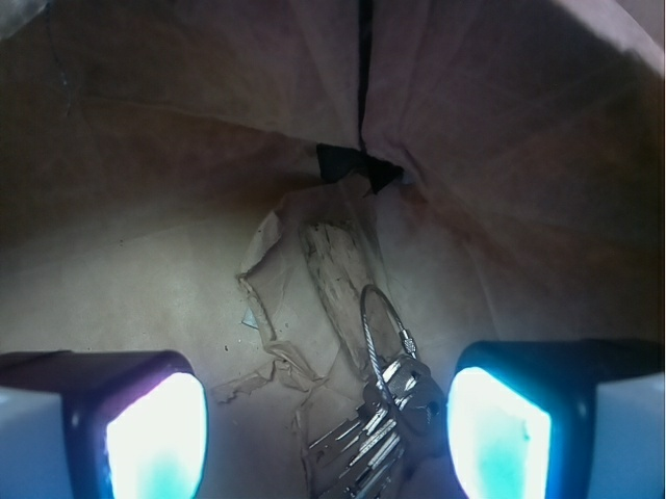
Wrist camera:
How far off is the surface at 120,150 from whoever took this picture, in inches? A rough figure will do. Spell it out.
Five inches
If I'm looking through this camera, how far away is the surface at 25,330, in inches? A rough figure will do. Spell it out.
Four inches
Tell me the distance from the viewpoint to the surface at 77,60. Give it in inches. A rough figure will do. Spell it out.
Three inches
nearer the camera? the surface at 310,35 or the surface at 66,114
The surface at 310,35
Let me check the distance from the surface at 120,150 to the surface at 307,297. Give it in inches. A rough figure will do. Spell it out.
Four inches
